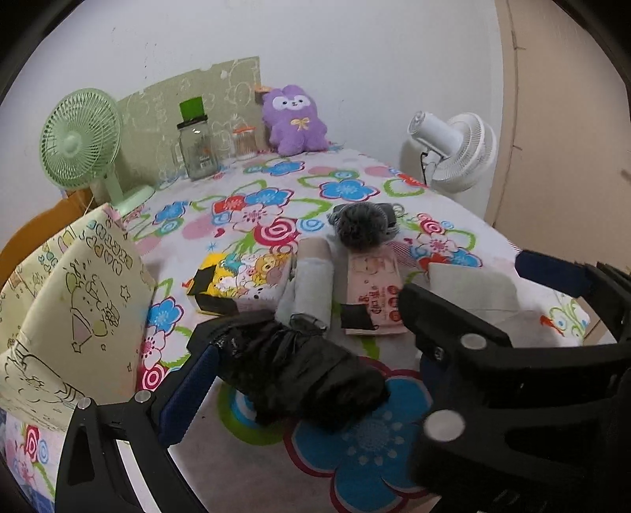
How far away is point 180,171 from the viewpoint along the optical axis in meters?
0.547

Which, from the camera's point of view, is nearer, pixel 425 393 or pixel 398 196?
pixel 425 393

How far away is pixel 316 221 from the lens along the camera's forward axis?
0.258 metres

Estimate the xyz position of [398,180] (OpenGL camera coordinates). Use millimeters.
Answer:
(125, 148, -341)

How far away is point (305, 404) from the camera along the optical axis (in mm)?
101

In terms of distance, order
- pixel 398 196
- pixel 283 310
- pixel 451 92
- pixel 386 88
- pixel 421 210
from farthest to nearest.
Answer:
pixel 451 92 > pixel 386 88 > pixel 398 196 > pixel 421 210 > pixel 283 310

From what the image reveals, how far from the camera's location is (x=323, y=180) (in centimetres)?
35.3

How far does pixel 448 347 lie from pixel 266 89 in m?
0.673

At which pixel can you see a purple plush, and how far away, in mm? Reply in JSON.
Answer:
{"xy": [294, 120], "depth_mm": 466}

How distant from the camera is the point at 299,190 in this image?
1.090ft

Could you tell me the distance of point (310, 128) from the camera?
0.479 m

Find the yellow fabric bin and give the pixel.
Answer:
[75,316]

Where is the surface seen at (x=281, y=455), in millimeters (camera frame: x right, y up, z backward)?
(-18, -92, -98)

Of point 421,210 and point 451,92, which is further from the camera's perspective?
point 451,92

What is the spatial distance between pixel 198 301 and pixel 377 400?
13.7cm

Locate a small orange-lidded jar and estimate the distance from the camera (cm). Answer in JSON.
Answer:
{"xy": [245, 140], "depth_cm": 49.6}

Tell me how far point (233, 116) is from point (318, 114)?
0.241 metres

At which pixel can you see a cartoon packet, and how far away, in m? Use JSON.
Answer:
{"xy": [241, 282], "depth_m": 0.163}

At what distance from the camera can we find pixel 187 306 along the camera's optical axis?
7.19 inches

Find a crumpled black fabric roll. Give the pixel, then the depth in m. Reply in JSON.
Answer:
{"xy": [308, 375], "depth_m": 0.108}

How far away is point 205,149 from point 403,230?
0.441 meters

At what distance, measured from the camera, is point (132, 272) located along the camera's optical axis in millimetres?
161

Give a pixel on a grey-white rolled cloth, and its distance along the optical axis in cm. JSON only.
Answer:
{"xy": [314, 282], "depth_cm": 16.5}
